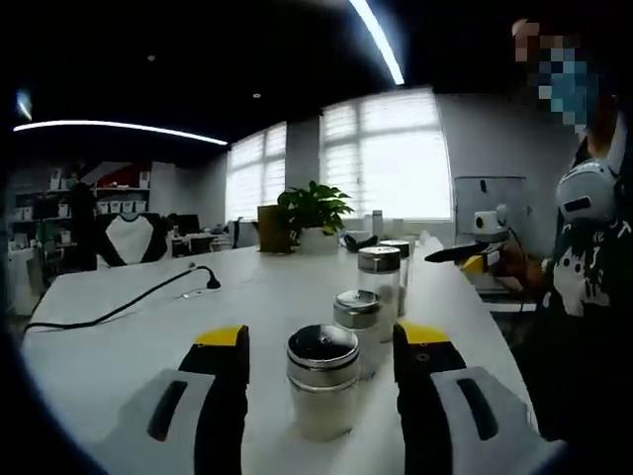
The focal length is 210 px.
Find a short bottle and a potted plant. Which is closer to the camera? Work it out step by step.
Short bottle: pixel (357, 319), depth ≈ 16.7 cm
Potted plant: pixel (315, 210), depth ≈ 102.7 cm
Depths: 16.7 < 102.7
Closer to the camera: short bottle
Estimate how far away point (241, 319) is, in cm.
31.2
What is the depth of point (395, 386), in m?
0.15
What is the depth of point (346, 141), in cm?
271.8
